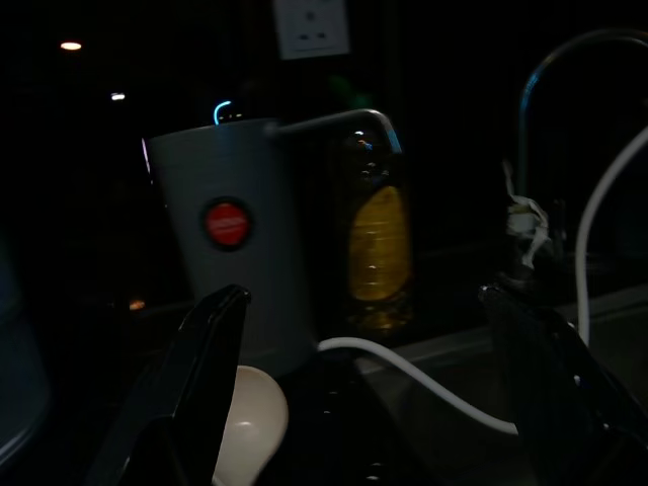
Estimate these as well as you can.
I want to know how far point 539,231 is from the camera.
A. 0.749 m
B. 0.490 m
B.
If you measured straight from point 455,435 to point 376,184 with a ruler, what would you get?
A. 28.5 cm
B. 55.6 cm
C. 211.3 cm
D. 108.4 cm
A.
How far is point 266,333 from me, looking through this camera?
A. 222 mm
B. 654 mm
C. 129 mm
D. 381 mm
D.
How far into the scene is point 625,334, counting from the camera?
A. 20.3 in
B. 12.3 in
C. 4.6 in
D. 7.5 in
A.
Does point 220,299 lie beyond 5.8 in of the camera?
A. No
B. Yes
A.
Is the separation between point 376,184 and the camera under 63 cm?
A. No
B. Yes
B.
